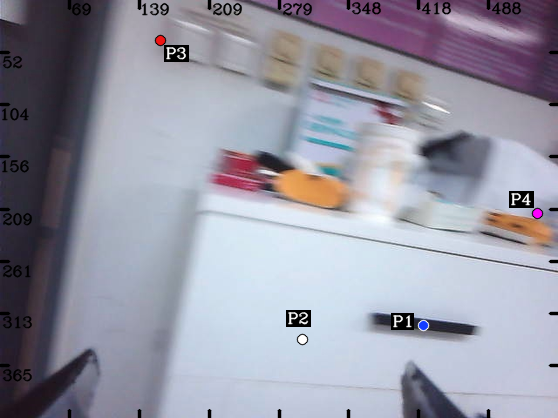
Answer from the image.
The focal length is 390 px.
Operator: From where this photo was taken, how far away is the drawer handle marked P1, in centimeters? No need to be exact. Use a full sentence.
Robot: From the viewpoint of this photo, the drawer handle marked P1 is 49 cm away.
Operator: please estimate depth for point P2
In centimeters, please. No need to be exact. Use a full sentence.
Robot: Point P2 sits 47 cm from the camera.
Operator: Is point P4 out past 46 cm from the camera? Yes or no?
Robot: yes
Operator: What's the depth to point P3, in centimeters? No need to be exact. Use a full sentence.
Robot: The camera is separated from point P3 by 99 cm.
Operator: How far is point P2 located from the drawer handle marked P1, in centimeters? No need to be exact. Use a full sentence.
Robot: A string stretched from point P2 to the drawer handle marked P1 would measure 15 cm.
